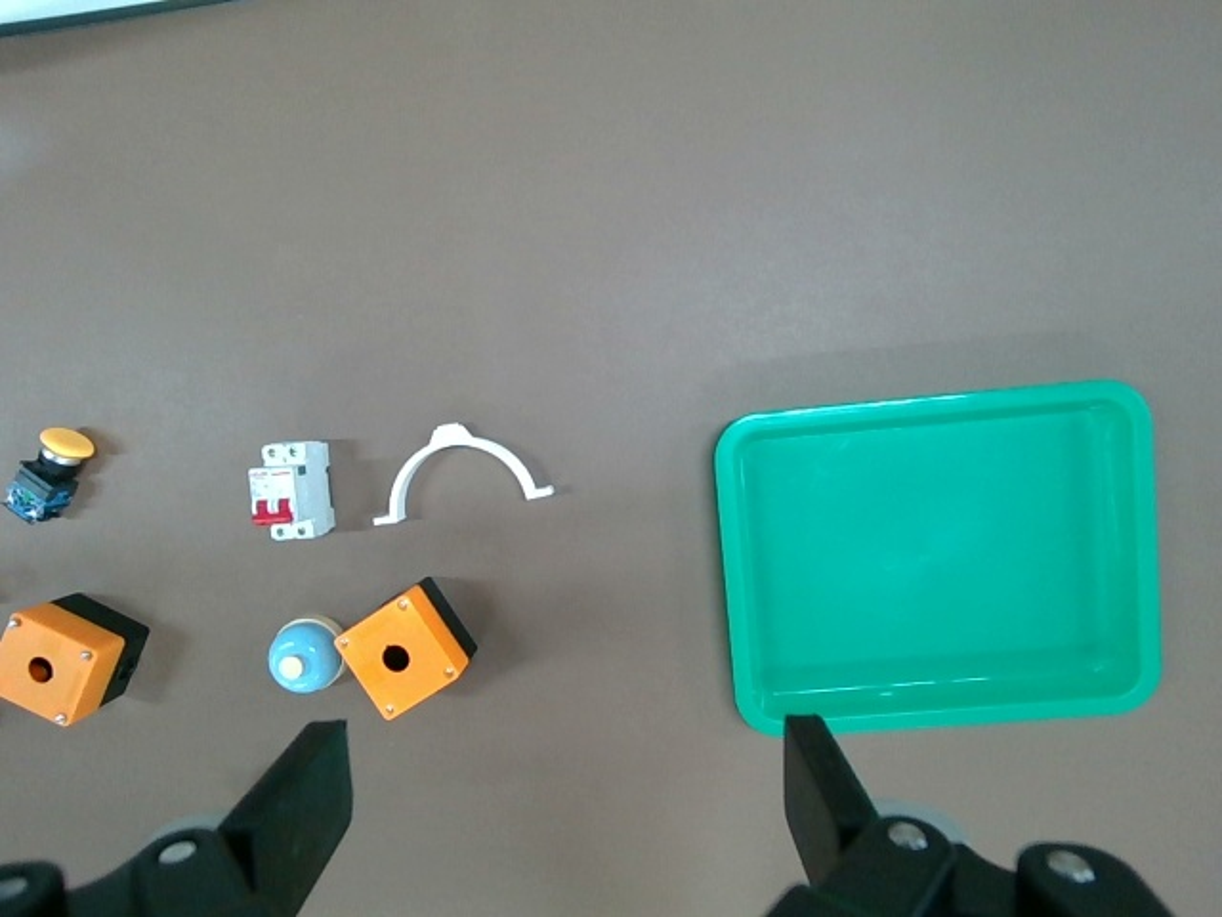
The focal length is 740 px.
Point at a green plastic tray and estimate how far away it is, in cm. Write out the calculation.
Location: (940, 558)
Endpoints: (726, 578), (1156, 542)
Size in the image = √((1156 − 726)² + (578 − 542)²) = 432 px
True size ≈ 33.5 cm
Depth = focal length × true size ÷ size in the image = 740 × 33.5 ÷ 432 = 57.4 cm
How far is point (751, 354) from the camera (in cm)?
59.9
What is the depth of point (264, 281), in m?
0.620
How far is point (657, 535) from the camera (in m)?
0.619
